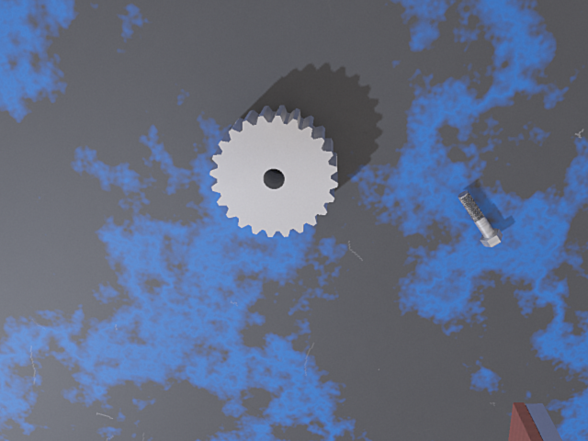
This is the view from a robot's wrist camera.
Prompt: What's the depth of the bolt at pixel (480, 220) in this frame? I need it in cm.
Response: about 23.3 cm

Prompt: How far from the camera would you say point (47, 43) is? I need it in cm.
Response: about 22.3 cm

Prompt: Estimate how far from the lens the gear at pixel (270, 189) is. I need it in cm.
Response: about 21.9 cm

Prompt: Can you tell how far point (124, 422) is from the camera? I need it in cm.
Response: about 29.3 cm

